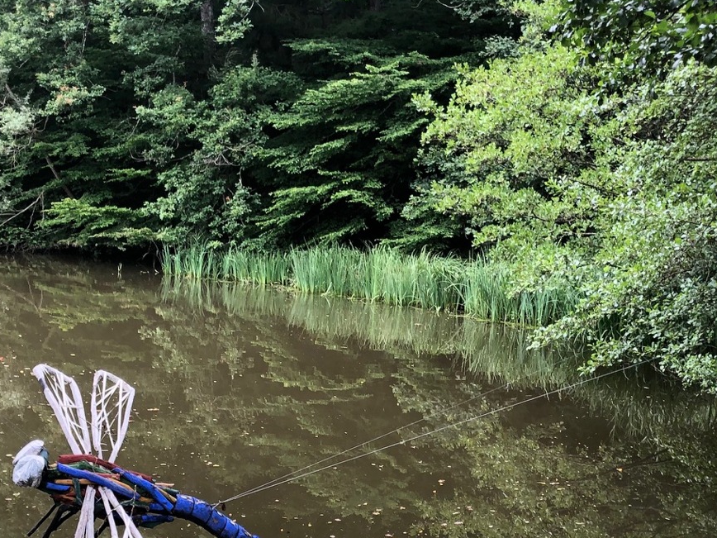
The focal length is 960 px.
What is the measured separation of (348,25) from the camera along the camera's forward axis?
1788 cm

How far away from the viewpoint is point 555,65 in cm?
963

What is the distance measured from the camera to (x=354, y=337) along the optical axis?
1079 centimetres

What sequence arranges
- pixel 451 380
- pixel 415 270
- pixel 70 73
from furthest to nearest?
pixel 70 73 > pixel 415 270 > pixel 451 380

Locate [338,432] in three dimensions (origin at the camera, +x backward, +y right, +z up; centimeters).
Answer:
(-677, -14, -117)

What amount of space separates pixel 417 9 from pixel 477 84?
7.22 m

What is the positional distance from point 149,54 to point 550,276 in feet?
37.7

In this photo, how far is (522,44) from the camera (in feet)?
42.7

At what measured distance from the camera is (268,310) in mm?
12781

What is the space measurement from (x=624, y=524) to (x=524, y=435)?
182 centimetres

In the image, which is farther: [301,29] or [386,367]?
[301,29]

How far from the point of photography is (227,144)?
1719 centimetres

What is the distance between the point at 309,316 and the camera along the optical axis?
12312mm

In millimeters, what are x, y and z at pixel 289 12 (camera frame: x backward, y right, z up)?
(-18933, -1281, 4813)

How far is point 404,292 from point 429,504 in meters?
8.07

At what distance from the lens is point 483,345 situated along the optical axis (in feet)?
34.5

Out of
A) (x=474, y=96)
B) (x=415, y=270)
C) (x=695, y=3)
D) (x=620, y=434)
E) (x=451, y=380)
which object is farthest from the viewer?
(x=415, y=270)

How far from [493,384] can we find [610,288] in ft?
8.60

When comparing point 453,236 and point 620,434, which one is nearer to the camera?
point 620,434

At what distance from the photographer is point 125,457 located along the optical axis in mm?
5840

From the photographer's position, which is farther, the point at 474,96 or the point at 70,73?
the point at 70,73

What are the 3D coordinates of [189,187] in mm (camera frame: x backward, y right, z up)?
(-16947, -2894, 1370)

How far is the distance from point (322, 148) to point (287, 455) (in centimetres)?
1067
